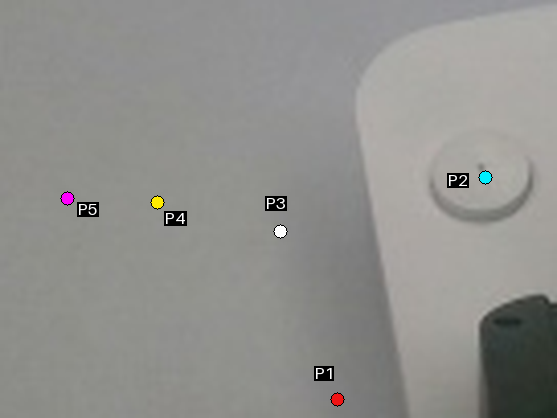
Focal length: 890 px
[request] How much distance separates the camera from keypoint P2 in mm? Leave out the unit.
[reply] 126
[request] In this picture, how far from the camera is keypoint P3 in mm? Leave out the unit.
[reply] 167
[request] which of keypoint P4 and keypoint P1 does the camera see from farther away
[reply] keypoint P4
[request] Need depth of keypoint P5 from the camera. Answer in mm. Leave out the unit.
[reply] 180
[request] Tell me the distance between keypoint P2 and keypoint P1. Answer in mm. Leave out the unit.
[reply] 46
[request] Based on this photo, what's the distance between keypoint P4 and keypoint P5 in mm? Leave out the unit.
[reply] 17
